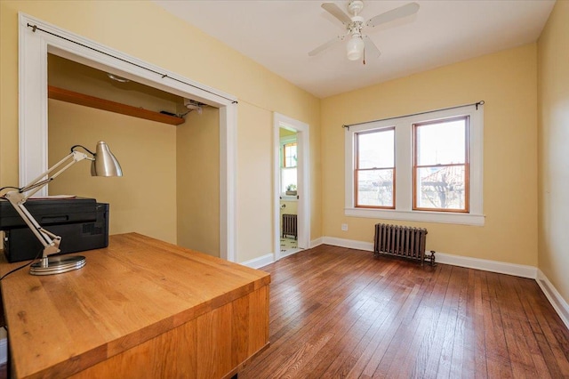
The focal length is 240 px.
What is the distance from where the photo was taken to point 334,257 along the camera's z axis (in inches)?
155

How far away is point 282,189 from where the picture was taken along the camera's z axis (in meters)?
5.97

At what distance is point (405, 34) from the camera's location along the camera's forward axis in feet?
9.20

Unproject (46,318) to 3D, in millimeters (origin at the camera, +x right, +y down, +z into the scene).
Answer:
(-765, 416, 758)

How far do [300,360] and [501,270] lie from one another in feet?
10.6

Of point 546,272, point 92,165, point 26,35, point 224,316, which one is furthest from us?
point 546,272

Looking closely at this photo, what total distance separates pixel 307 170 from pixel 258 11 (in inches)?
104

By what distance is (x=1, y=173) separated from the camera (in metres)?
1.58

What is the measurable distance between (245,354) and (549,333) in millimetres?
2483

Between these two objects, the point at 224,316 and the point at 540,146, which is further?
the point at 540,146

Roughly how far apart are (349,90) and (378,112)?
734 mm

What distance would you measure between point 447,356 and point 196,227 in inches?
123

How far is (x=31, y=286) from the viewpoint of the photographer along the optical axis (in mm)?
999

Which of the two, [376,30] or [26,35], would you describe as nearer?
[26,35]

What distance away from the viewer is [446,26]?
8.77 feet

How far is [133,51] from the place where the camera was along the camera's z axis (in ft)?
7.27

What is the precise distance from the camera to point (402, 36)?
286 cm

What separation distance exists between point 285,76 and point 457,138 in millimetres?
2821

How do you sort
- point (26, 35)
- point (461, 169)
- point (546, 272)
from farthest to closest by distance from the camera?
point (461, 169), point (546, 272), point (26, 35)

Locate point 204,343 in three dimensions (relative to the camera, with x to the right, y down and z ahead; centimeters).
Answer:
(-29, 56, 86)

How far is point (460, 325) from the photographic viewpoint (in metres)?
2.02

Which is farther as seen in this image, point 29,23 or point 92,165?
point 29,23

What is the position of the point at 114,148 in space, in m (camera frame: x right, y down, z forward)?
(-2.33, -0.57, 3.22)
